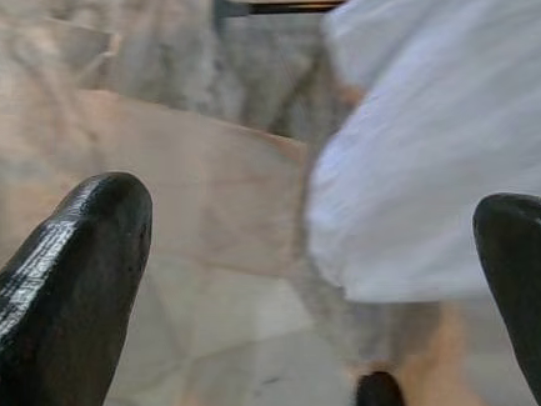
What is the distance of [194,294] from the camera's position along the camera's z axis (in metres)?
0.682

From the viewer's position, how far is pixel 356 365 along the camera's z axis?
27.53 inches

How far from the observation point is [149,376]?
25.41 inches

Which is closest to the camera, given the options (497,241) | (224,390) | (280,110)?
(497,241)

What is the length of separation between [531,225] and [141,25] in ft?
2.591

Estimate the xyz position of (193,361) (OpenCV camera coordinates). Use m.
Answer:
(-0.099, 0.202, 0.660)

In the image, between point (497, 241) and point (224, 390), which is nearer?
point (497, 241)

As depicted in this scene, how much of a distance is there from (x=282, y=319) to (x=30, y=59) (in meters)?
0.526

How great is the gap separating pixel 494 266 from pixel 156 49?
0.755 metres

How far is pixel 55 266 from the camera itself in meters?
0.066

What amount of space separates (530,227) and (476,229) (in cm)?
2.1

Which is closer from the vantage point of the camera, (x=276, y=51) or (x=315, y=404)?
(x=315, y=404)

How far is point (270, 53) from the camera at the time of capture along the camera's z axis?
0.807m

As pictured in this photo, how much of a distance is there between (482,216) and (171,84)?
0.718 m

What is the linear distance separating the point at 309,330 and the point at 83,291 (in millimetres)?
655

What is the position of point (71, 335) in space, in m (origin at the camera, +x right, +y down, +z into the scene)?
(-0.025, 0.017, 0.066)

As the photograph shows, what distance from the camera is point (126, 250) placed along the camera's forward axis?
0.087m

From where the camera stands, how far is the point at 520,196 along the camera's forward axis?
97mm

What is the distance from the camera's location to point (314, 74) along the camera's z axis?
32.01 inches

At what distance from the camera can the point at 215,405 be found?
65.2 cm

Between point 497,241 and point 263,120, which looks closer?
point 497,241

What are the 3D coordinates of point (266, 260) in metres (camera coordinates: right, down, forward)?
(-0.005, 0.079, 0.714)

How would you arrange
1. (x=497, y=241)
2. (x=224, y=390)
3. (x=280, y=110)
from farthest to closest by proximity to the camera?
(x=280, y=110) > (x=224, y=390) > (x=497, y=241)
